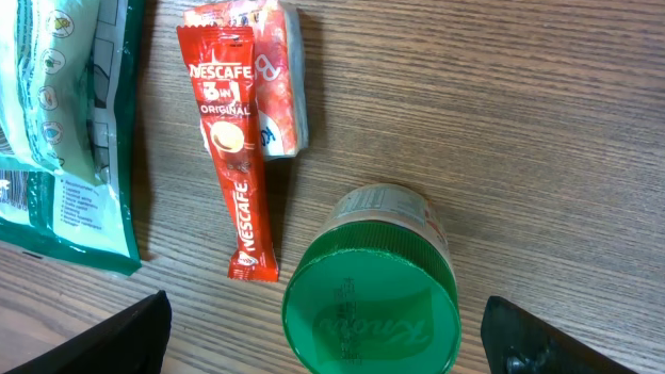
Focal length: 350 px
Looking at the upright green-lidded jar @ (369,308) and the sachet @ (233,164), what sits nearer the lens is the upright green-lidded jar.
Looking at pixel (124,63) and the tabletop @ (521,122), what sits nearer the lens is the tabletop @ (521,122).
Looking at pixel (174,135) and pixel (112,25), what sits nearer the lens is pixel (112,25).
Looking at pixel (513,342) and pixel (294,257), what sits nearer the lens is pixel (513,342).
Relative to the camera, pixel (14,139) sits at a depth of 0.191 metres.
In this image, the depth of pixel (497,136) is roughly 0.174 metres.
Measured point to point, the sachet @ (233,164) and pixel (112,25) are 0.106 metres apart.
